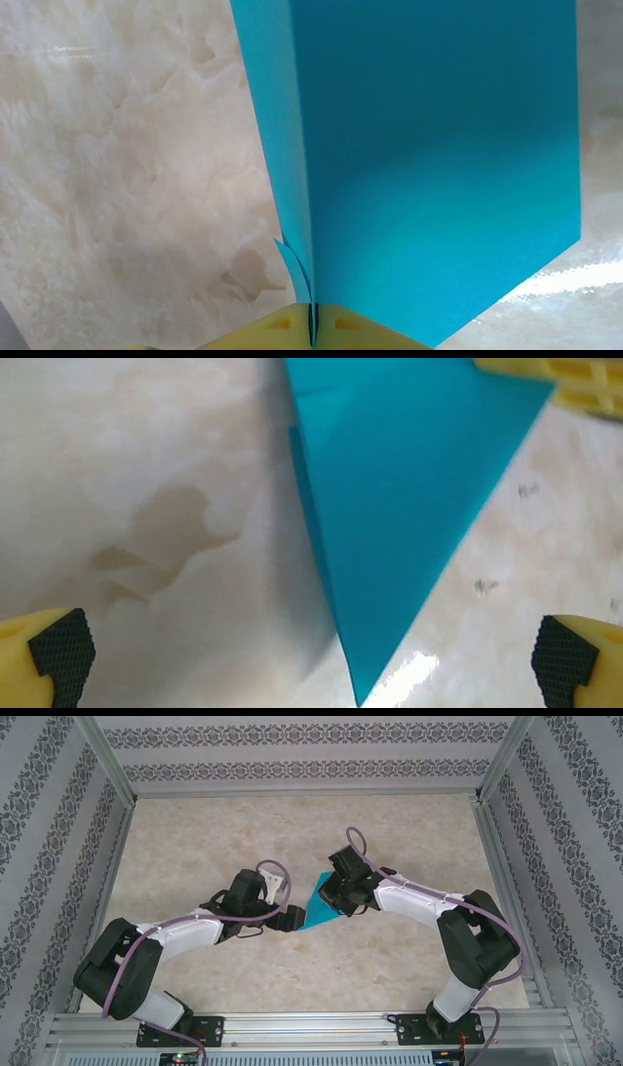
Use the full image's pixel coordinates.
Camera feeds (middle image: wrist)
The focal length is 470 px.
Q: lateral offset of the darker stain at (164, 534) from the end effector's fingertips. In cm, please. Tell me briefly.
Roughly 4.7 centimeters to the left.
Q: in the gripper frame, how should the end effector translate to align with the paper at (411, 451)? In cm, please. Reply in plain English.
Needs 3.0 centimeters to the right and 1.3 centimeters up to point at the paper at (411, 451).
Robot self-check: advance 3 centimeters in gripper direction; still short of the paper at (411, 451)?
Yes
